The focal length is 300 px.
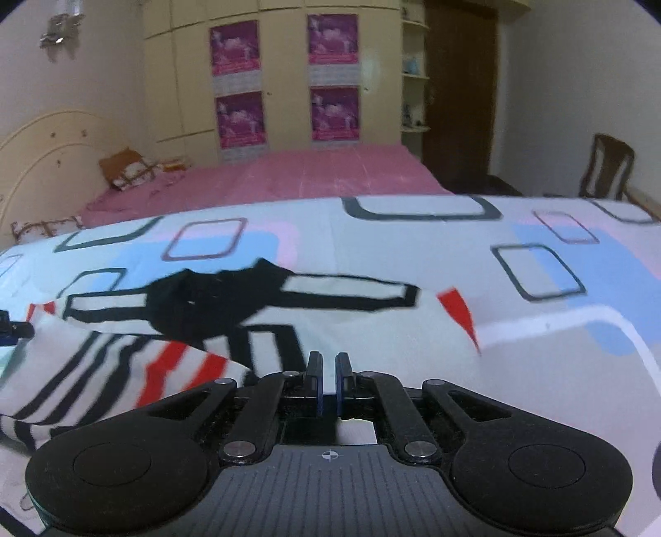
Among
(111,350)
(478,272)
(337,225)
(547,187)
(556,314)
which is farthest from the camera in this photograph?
(547,187)

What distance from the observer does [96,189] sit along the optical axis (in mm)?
1388

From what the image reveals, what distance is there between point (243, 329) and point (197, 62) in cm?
255.8

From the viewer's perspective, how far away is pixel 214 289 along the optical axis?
29.4 centimetres

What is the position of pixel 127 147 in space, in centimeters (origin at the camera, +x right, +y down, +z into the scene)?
(-143.6, -98.0, 168.7)

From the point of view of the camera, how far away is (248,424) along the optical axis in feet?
0.217

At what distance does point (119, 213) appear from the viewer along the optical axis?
1.267 metres

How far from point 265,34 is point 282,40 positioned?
15.1 centimetres

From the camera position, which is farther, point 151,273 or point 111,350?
point 151,273

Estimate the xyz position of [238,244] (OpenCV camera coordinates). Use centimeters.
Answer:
(-11.5, -5.2, 38.1)

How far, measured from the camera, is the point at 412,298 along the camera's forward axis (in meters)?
0.273

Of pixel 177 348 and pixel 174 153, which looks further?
pixel 174 153

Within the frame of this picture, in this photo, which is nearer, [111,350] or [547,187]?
[111,350]

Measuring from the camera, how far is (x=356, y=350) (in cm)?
22.5

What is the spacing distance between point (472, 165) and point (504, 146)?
1.485 ft

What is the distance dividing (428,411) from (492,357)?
17.1 cm

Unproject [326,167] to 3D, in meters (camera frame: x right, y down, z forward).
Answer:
(-0.012, -0.588, 1.469)

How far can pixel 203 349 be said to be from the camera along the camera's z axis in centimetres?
22.2

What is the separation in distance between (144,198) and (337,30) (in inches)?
72.88

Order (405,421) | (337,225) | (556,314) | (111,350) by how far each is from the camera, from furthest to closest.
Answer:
(337,225), (556,314), (111,350), (405,421)

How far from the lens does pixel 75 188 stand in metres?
1.196

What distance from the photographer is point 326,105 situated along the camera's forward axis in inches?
84.45

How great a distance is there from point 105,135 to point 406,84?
2501 mm
